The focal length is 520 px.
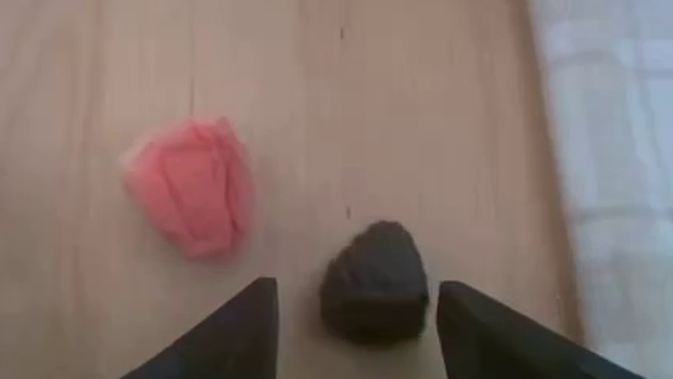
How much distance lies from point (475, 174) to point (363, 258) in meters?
0.041

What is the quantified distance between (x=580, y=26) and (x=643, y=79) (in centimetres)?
2.2

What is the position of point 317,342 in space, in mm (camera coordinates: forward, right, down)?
(122, -5, 36)

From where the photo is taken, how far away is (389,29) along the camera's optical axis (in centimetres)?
14.3

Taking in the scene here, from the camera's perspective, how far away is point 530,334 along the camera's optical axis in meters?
0.079

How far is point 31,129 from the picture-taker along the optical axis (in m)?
0.128

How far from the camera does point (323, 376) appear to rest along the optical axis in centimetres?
12.0

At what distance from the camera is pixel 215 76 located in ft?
0.445

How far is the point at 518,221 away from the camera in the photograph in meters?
0.134

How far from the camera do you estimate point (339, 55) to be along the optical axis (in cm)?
14.0

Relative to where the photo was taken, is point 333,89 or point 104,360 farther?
point 333,89

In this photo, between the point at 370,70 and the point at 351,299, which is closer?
the point at 351,299

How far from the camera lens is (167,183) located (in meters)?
0.108

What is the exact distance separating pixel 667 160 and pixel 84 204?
0.148 meters

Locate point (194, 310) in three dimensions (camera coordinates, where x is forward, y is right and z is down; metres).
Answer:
(0.120, -0.034, 0.028)

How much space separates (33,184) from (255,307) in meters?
0.074

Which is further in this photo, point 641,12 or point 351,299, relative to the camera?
point 641,12

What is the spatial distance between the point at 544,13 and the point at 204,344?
0.400 feet

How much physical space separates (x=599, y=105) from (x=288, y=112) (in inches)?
3.15

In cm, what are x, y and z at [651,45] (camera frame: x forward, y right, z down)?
(14.6, 8.5, -3.9)

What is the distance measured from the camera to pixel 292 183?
0.131 meters
